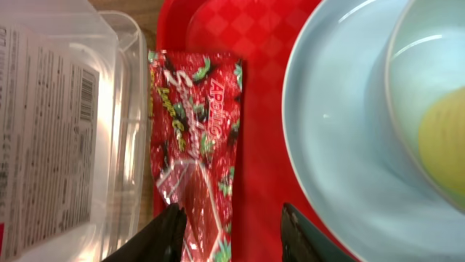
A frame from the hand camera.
To line the gripper up with the crinkled red printed wrapper at (196, 88), it needs to move 2 cm left.
Your fingertips get to the light-blue plate at (396, 225) if you move the hand 9 cm right, 3 cm down and 2 cm forward.
The axial distance from the jaws to the crinkled red printed wrapper at (196, 88) is 7 cm.
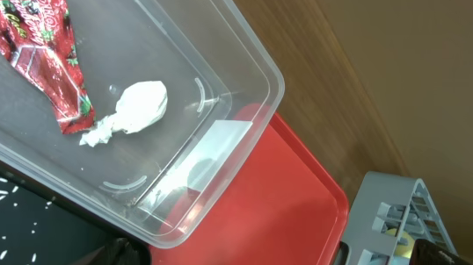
To line the gripper up with the crinkled red printed wrapper at (32, 28), it needs to move 18 cm left.
The axial distance from the jaws to the crinkled red printed wrapper at (32, 28) is 16 cm.
